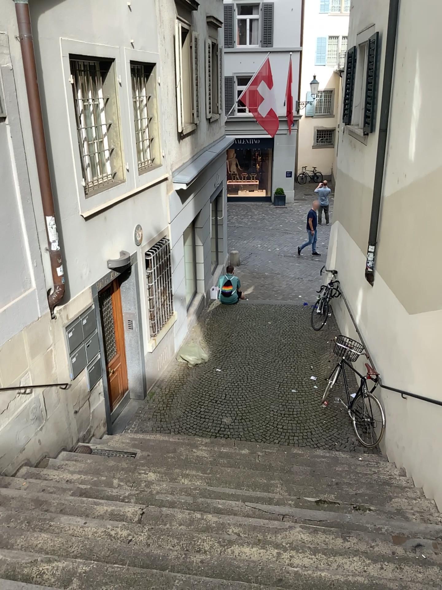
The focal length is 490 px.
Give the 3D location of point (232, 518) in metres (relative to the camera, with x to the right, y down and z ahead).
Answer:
(0.09, 1.60, 3.41)

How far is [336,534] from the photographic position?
3.25 meters

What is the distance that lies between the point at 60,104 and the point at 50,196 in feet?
2.87

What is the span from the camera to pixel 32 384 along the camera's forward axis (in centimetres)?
440

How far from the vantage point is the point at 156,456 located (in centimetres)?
494

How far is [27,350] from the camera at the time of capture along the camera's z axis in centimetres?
431

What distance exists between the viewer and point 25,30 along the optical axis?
3.89m

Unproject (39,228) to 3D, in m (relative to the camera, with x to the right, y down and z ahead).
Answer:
(-1.58, -0.53, 4.28)

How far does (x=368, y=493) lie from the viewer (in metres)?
4.16

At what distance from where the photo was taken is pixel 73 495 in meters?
3.73

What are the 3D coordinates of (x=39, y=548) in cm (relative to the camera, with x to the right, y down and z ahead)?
(-102, 146, 277)

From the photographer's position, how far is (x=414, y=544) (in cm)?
318

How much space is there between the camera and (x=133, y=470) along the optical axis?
176 inches

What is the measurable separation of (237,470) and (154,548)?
187 cm

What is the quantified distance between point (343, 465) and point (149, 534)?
99.4 inches
